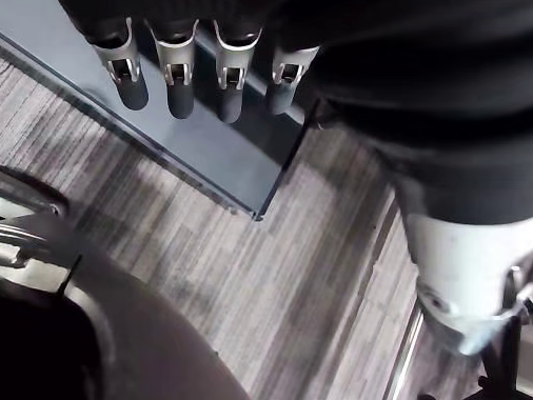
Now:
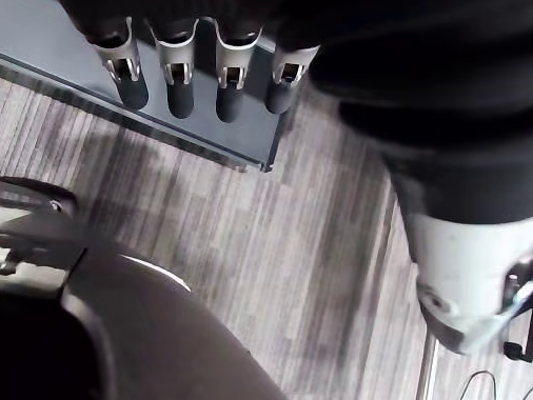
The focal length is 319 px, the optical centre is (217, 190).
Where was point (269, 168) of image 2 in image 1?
[260, 218]
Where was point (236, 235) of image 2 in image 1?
[214, 273]
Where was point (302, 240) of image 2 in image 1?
[276, 293]
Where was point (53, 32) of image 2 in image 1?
[90, 50]
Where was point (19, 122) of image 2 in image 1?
[34, 120]
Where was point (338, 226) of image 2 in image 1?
[314, 287]
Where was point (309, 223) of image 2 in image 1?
[286, 277]
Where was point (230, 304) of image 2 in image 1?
hidden
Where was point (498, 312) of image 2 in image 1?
on the gripper
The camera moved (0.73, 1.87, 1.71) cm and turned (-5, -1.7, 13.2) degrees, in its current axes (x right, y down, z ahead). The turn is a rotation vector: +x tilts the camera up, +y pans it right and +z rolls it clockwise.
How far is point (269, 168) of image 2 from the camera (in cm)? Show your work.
Same point in image 1: (260, 218)
Lens distortion: small
Corrected for the turn = (260, 218) rotated by (5, 1.7, -13.2) degrees = (272, 179)
Shift in y = 179 − 168 = 11 px
Pixels from centre = 179 − 190 = -11 px
Depth = (focal length × move down − pixels from centre × move ahead) / shift = (319 × 1.87 − (-11) × 1.71) / 11 = (596.53 − (-18.81)) / 11 = 615.34 / 11 = 55.9 cm
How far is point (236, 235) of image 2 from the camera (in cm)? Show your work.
Same point in image 1: (214, 273)
Lens distortion: small
Corrected for the turn = (214, 273) rotated by (5, 1.7, -13.2) degrees = (239, 242)
Shift in y = 242 − 235 = 7 px, too small to triangulate
Depth ≈ 68.1 cm
